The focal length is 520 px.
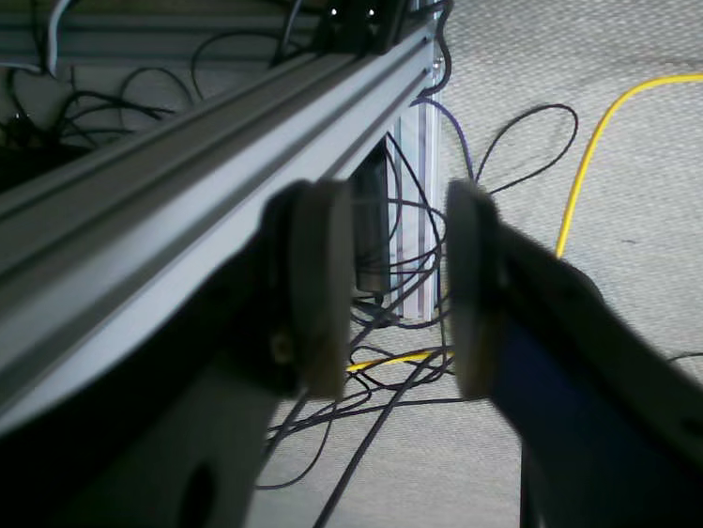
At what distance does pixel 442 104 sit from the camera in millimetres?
683

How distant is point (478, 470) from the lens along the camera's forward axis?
105.0 centimetres

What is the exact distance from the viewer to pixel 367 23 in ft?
1.348

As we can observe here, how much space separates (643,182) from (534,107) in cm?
17.8

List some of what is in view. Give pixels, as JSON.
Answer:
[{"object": "aluminium beam", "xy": [75, 216]}]

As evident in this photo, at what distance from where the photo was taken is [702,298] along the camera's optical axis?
27.75 inches

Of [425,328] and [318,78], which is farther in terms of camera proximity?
[425,328]

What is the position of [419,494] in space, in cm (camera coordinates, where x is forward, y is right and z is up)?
(114.4, 15.2, -50.7)

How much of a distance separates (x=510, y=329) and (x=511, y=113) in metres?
0.640

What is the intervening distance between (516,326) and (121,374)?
57 mm

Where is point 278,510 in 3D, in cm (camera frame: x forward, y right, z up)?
(132.8, -17.8, -61.4)

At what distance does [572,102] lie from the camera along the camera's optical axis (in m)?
0.628

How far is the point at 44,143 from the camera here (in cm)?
90.3

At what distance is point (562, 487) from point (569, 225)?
27.59 inches

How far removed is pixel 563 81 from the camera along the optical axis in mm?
618

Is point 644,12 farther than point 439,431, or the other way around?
point 439,431

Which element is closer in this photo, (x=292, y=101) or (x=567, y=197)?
(x=292, y=101)

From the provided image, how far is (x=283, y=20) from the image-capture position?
2.174 ft
